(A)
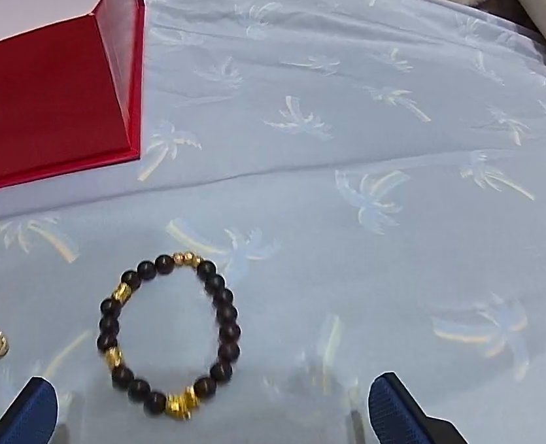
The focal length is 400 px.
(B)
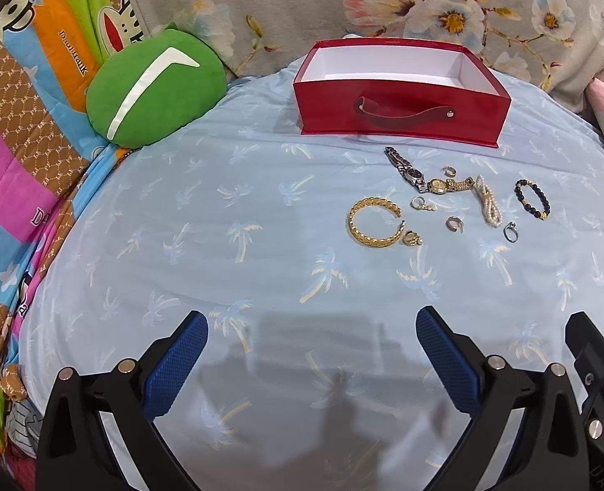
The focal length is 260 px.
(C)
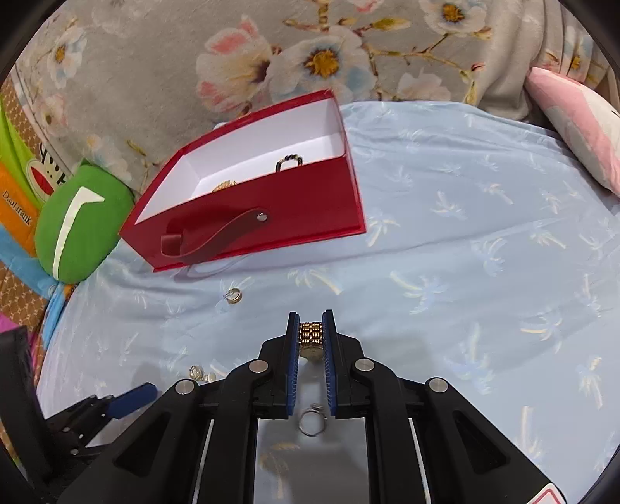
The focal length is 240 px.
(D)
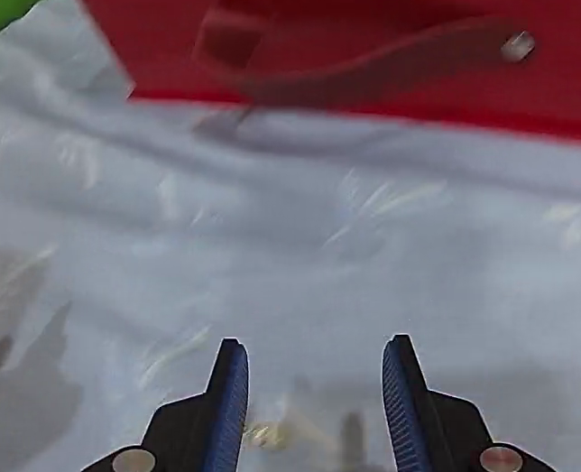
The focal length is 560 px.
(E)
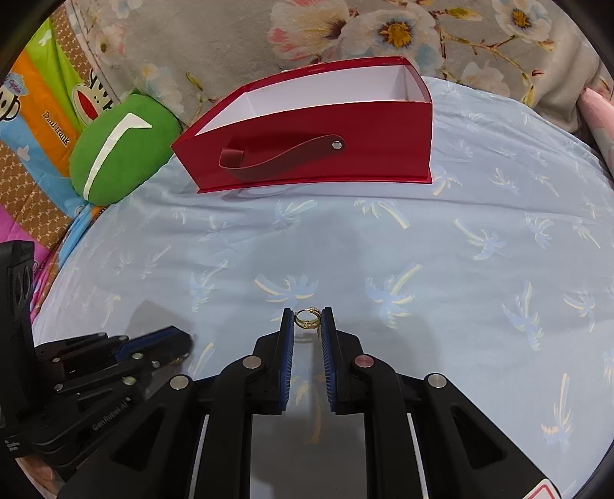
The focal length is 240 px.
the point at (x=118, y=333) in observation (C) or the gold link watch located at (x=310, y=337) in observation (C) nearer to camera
the gold link watch located at (x=310, y=337) in observation (C)

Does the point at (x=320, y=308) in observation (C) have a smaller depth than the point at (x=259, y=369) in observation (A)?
no

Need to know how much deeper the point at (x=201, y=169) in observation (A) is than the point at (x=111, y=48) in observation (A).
about 3.4 centimetres

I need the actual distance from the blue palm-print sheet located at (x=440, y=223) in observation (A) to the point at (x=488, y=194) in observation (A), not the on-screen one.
about 5.1 centimetres

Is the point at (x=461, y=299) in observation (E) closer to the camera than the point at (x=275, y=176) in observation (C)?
yes

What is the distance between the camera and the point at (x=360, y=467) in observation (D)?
about 15.5 centimetres

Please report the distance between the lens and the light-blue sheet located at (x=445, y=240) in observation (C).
about 21.1 centimetres

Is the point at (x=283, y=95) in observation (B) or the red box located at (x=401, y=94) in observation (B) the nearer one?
the red box located at (x=401, y=94) in observation (B)

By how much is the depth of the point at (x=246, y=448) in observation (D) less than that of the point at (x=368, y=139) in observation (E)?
3.8 centimetres

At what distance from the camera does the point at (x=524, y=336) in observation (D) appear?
about 16.7 centimetres

